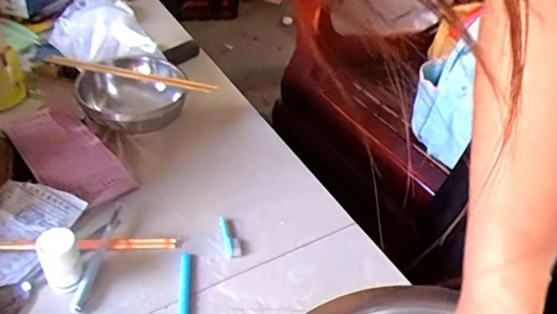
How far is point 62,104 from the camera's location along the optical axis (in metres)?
0.698

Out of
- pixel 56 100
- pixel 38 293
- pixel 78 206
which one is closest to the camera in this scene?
pixel 38 293

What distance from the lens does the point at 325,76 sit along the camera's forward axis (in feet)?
3.435

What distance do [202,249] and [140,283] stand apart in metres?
0.075

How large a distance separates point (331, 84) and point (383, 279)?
61.9 centimetres

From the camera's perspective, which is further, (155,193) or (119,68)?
(119,68)

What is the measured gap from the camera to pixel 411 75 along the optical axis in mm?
1193

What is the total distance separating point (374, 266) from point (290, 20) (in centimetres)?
156.7

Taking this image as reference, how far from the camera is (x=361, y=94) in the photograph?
3.687ft

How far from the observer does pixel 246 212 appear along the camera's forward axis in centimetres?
57.8

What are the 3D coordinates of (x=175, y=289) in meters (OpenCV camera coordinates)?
(-0.106, 0.136, 0.484)

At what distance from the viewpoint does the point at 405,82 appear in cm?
118.9

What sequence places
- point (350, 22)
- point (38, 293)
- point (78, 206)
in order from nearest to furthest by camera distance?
point (38, 293)
point (78, 206)
point (350, 22)

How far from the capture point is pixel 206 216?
1.854 feet

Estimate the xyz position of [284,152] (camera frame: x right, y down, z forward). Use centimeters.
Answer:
(0.9, -0.6, 66.7)

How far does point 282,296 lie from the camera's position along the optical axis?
1.611ft

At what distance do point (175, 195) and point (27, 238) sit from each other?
170mm

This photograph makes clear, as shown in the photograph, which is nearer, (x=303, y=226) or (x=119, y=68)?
(x=303, y=226)

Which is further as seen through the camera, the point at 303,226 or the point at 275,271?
the point at 303,226

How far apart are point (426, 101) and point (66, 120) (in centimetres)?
61.0

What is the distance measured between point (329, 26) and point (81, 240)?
2.282ft

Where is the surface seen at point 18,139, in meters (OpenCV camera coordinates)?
(-0.328, -0.022, 0.591)

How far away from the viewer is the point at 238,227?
557 mm
